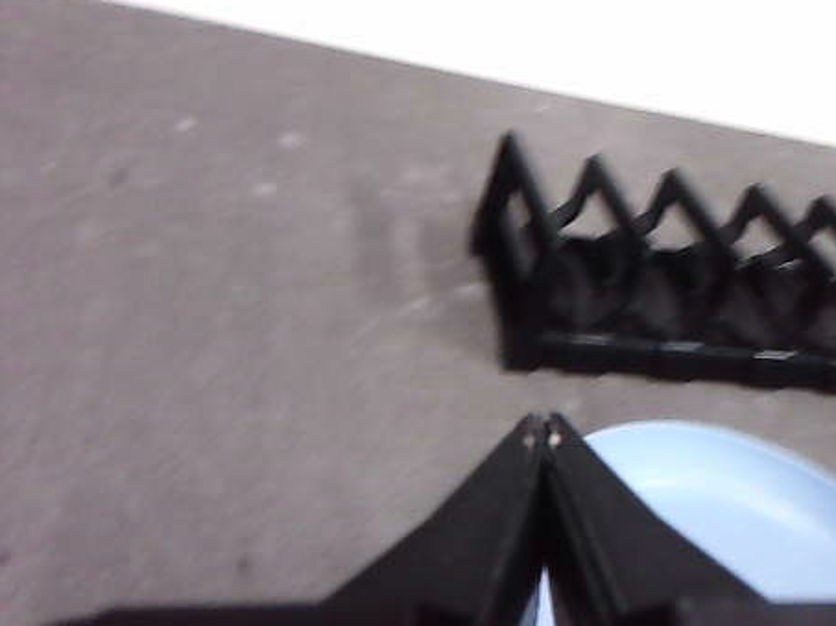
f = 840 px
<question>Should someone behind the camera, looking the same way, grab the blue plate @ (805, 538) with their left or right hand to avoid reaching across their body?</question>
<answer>Right.</answer>
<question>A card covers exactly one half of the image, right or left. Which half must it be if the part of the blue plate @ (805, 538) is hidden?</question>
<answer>Right.</answer>
